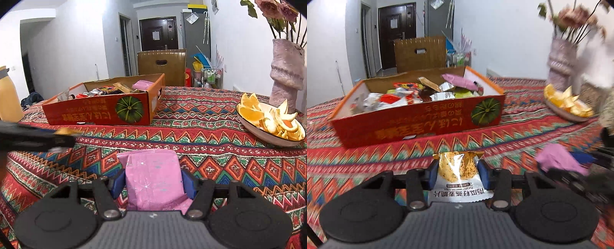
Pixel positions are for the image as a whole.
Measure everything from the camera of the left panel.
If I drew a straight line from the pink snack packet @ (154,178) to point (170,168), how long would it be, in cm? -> About 1.8 cm.
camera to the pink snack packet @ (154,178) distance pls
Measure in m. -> About 0.125 m.
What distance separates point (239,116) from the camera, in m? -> About 0.235 m.
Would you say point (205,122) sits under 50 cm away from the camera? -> Yes.
